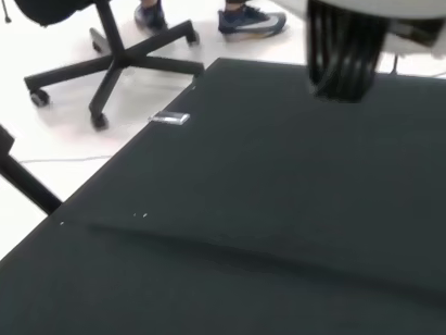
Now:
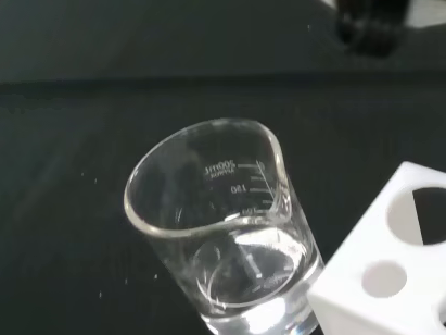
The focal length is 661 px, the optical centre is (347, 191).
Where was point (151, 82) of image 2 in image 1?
[314, 268]
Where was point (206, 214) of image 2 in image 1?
out of view
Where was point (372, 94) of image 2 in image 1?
out of view
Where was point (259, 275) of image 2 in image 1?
out of view
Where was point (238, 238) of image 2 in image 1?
out of view
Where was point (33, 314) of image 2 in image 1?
out of view
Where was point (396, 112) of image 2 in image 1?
out of view
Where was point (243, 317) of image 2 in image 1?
out of view
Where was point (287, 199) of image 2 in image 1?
out of view
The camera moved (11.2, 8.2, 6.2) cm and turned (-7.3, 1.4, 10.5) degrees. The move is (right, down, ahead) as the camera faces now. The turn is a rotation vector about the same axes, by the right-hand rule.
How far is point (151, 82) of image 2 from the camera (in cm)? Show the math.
In image 1: (314, 268)
Lens distortion: small
With the camera's turn undone = (314, 268) rotated by (7.3, -1.4, -10.5) degrees = (305, 190)
Parallax in x = 305 - 151 = 154 px
Pixels from centre = 305 - 347 = -42 px
Depth = (focal length × move right - pixels from centre × move ahead) / parallax = (661 × 11.2 - (-42) × 6.2) / 154 = (7403.2 - (-260.4)) / 154 = 7663.6 / 154 = 49.8 cm
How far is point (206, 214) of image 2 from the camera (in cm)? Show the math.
In image 1: out of view, so can't triangulate
Depth by eye ≈ 32.2 cm
